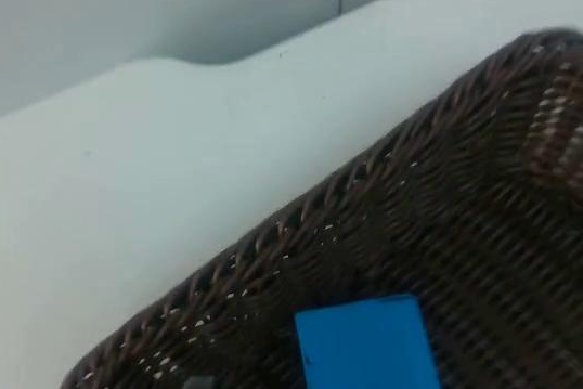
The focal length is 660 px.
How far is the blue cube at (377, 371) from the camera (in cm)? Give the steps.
Real span ≈ 5.0 cm
Opposite edges: (305, 385), (434, 361)
Span in the image = sqrt((434 - 305)^2 + (385 - 361)^2) = 131 px
Distance from the camera = focal length * real span / span in the image = 660 * 5.0 / 131 = 25.2 cm
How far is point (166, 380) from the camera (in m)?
0.29
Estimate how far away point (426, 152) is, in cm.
29.1
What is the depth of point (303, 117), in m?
0.37
